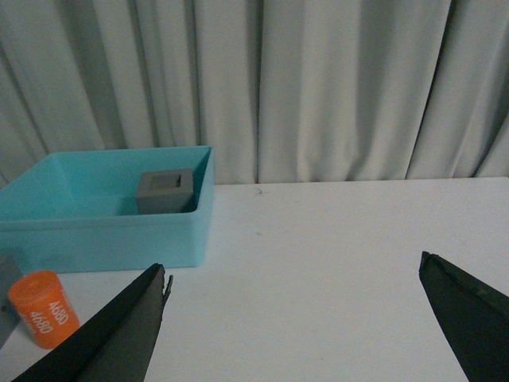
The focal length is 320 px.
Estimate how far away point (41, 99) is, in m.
0.573
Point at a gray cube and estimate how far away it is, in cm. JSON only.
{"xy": [165, 191], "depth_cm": 50.3}
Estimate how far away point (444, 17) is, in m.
0.500
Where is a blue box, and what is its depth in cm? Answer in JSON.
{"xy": [56, 195], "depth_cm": 60.4}
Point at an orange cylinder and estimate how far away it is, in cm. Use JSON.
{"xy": [37, 296], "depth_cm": 33.0}
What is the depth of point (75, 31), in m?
0.538
